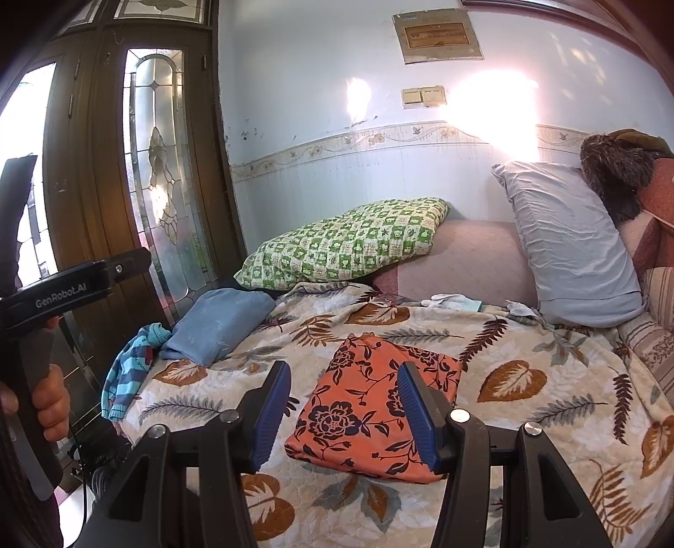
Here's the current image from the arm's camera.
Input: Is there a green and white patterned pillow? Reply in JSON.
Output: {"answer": "yes"}
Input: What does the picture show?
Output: A gripper reaches toward a folded orange cloth with a dark floral pattern on a leaf-print bed, with pillows along the wall and a wooden door with decorative glass at the left.
Input: Is distance camera to the point near (x=131, y=371) smaller than 900 millimetres? Return a boolean.
Output: True
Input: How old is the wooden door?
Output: The photo doesn't show how old the door is.
